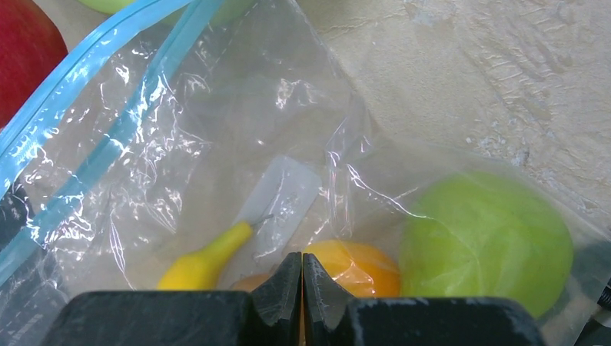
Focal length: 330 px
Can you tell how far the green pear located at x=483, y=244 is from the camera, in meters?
0.140 m

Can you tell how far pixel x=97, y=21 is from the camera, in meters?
0.285 m

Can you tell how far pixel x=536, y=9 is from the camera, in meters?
0.185 m

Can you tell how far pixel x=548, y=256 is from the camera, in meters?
0.140 m

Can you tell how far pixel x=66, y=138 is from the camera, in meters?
0.291 m

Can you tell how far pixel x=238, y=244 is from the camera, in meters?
0.217 m

